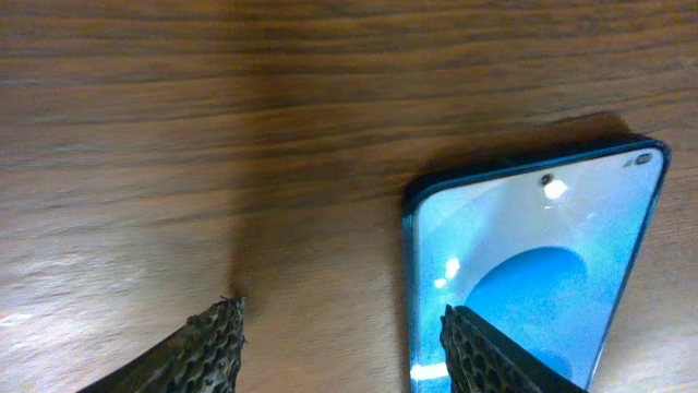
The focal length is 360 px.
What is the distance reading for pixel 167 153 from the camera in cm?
8.0

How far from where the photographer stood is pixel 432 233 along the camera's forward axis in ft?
0.297

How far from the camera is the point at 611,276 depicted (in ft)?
0.367

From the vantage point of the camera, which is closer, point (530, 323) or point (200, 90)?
point (200, 90)

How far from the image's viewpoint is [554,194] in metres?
0.092

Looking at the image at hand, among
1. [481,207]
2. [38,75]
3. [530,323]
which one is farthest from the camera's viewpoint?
[530,323]

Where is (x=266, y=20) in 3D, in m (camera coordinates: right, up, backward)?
(-0.017, 0.036, -0.072)

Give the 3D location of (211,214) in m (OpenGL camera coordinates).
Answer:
(-0.035, -0.004, -0.089)

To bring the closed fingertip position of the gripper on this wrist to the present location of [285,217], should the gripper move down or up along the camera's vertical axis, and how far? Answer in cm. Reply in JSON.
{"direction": "up", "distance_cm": 2.8}

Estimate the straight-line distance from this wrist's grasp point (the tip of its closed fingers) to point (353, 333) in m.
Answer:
0.027

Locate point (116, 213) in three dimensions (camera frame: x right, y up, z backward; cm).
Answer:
(-5.6, -0.4, -8.4)

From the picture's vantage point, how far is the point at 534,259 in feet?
0.333

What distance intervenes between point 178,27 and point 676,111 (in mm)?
139

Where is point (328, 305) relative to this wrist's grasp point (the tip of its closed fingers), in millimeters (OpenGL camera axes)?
(-6, 0, -16)

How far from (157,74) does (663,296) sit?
0.203 m

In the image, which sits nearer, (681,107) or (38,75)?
(38,75)

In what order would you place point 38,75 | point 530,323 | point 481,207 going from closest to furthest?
point 38,75 < point 481,207 < point 530,323

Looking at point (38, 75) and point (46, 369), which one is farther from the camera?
point (46, 369)

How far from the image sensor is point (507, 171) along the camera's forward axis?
0.088 meters

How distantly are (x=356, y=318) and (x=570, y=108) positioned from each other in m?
0.090

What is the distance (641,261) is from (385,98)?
127 mm

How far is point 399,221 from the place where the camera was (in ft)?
0.332

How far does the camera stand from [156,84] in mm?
73

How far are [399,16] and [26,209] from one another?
0.094m

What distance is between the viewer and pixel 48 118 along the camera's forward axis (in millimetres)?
72

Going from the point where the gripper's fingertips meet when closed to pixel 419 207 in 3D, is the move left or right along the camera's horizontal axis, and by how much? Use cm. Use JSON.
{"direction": "right", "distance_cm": 1.8}

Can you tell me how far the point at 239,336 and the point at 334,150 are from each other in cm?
6.1
